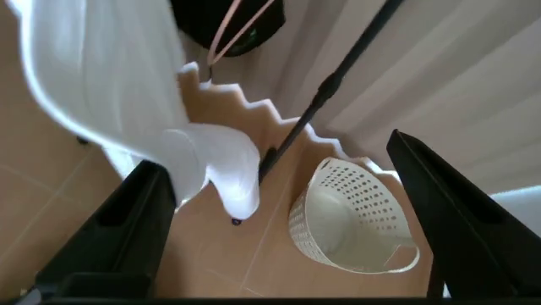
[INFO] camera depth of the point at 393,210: 1.066 meters.
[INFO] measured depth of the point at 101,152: 1.168 meters.
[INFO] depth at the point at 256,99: 1.354 meters.
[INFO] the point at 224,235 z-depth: 1.166 meters.
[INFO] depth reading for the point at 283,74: 1.173 meters.
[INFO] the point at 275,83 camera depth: 1.252 meters.
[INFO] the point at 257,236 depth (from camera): 1.196 meters.
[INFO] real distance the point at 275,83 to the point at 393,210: 0.725 meters.
